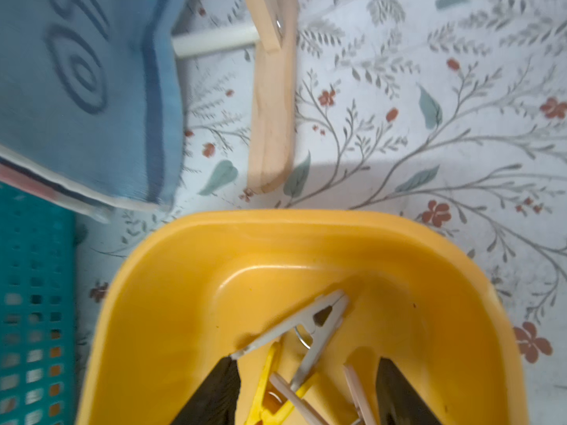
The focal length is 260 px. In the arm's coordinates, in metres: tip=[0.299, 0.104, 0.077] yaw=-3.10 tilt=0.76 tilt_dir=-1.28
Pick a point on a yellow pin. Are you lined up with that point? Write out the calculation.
Yellow pin: at (260, 417)
Where the gripper would land if lowered vertically: (330, 348)
Error right in the picture ≈ -0.037 m
Error up in the picture ≈ -0.032 m
Picture right, in the arm's axes = (cos(yaw), sin(yaw)) = (cos(-3.10), sin(-3.10)) = (-0.999, -0.042)
Picture up, in the arm's axes = (-sin(yaw), cos(yaw)) = (0.042, -0.999)
Move = error right · picture right + error up · picture up = -0.037 · (-0.999, -0.042) + (-0.032) · (0.042, -0.999) = (0.036, 0.034) m
Goal = tip + move = (0.299, 0.104) + (0.036, 0.034) = (0.335, 0.138) m
Length of the move = √(0.036² + 0.034²) = 0.050 m
Lined up (within 0.02 m)? 0.050 ≥ 0.02, so no
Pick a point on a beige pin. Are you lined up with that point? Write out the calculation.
Beige pin: at (299, 320)
Where the gripper would land if lowered vertically: (330, 348)
Error right in the picture ≈ -0.016 m
Error up in the picture ≈ 0.015 m
Picture right, in the arm's axes = (cos(yaw), sin(yaw)) = (cos(-3.10), sin(-3.10)) = (-0.999, -0.042)
Picture up, in the arm's axes = (-sin(yaw), cos(yaw)) = (0.042, -0.999)
Move = error right · picture right + error up · picture up = -0.016 · (-0.999, -0.042) + 0.015 · (0.042, -0.999) = (0.017, -0.014) m
Goal = tip + move = (0.299, 0.104) + (0.017, -0.014) = (0.316, 0.090) m
Length of the move = √(0.017² + (-0.014)²) = 0.022 m
Lined up (within 0.02 m)? 0.022 ≥ 0.02, so no
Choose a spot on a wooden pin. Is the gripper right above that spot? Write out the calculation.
Wooden pin: at (362, 406)
Where the gripper would land if lowered vertically: (330, 348)
Error right in the picture ≈ 0.017 m
Error up in the picture ≈ -0.023 m
Picture right, in the arm's axes = (cos(yaw), sin(yaw)) = (cos(-3.10), sin(-3.10)) = (-0.999, -0.042)
Picture up, in the arm's axes = (-sin(yaw), cos(yaw)) = (0.042, -0.999)
Move = error right · picture right + error up · picture up = 0.017 · (-0.999, -0.042) + (-0.023) · (0.042, -0.999) = (-0.018, 0.022) m
Goal = tip + move = (0.299, 0.104) + (-0.018, 0.022) = (0.281, 0.126) m
Length of the move = √((-0.018)² + 0.022²) = 0.028 m
Lined up (within 0.02 m)? 0.028 ≥ 0.02, so no
